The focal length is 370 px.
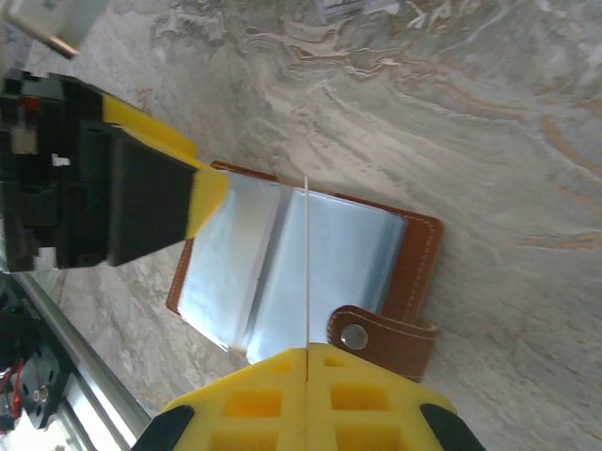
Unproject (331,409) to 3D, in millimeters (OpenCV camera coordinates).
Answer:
(5, 32, 64)

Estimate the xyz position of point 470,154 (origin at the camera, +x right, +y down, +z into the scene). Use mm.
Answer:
(73, -31, 158)

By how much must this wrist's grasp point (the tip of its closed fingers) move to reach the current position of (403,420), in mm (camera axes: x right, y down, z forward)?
(15, -4, -34)

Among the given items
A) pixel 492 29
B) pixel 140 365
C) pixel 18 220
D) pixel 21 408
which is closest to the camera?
pixel 18 220

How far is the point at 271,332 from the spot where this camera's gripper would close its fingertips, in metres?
0.100

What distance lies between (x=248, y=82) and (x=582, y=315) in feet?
0.715

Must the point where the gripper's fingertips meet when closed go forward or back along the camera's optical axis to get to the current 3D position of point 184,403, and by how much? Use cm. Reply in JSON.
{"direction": "back", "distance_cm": 2.8}

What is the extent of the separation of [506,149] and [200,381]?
0.212m

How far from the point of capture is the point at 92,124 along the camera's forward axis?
146 mm

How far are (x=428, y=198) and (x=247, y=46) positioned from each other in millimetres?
167

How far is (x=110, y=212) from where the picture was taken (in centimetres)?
15.6

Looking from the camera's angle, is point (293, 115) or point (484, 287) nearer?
point (484, 287)

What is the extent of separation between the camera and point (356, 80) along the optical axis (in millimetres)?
196

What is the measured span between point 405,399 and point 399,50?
0.172 m

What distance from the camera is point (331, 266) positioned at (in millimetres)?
172

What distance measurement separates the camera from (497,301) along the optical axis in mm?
145

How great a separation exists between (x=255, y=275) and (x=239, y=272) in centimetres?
1.2

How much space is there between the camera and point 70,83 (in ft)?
0.629

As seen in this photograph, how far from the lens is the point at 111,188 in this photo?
0.498 feet

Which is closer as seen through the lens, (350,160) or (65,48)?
(65,48)

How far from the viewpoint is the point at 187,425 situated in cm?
5.9

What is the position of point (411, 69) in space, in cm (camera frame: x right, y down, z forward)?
(5.4, -7.7, 17.9)

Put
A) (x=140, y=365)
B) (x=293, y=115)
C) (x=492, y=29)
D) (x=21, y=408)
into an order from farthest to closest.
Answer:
1. (x=21, y=408)
2. (x=140, y=365)
3. (x=293, y=115)
4. (x=492, y=29)

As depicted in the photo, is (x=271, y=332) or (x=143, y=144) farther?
(x=271, y=332)

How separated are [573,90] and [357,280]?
113 millimetres

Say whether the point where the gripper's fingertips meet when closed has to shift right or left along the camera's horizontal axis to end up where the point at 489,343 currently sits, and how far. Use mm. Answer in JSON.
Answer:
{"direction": "right", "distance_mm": 73}

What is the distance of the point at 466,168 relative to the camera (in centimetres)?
15.8
